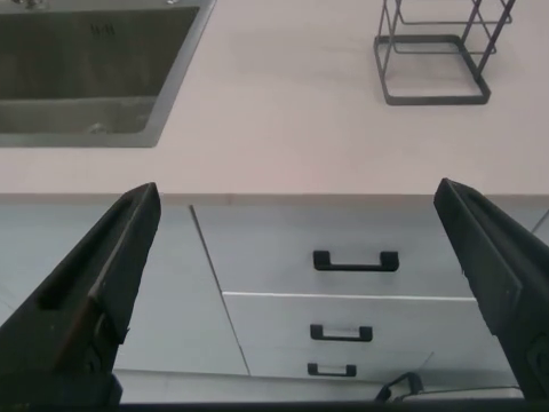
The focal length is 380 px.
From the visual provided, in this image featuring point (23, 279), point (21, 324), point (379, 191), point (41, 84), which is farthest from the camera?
point (41, 84)

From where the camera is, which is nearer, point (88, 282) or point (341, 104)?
point (88, 282)

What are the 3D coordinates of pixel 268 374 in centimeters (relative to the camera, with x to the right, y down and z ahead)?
(-1.5, 40.3, 88.2)

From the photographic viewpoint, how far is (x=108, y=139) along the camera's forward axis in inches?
16.21

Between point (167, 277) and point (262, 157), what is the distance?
241 mm

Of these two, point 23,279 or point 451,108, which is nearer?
point 451,108

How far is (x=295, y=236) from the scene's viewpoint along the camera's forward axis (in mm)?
434

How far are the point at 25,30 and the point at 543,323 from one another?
88.8 cm

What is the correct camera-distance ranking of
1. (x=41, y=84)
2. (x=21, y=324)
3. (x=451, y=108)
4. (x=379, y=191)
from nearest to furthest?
1. (x=21, y=324)
2. (x=379, y=191)
3. (x=451, y=108)
4. (x=41, y=84)

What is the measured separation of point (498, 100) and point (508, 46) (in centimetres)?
15.4

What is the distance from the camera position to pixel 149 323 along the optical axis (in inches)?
25.56

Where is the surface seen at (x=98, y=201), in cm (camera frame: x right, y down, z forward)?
(-17.6, -0.4, 37.1)

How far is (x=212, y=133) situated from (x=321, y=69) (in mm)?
189

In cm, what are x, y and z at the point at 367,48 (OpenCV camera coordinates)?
(13.3, -22.4, 53.6)

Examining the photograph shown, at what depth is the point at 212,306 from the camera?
0.584 meters

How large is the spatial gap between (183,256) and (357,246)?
0.216 meters

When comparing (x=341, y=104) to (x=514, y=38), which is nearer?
(x=341, y=104)

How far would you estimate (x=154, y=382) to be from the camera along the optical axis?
978 millimetres

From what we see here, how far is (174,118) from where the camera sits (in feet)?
1.425

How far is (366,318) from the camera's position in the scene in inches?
23.91

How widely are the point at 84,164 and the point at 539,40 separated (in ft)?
2.116

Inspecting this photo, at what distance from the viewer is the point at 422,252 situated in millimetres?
454

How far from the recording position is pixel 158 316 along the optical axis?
0.621 meters
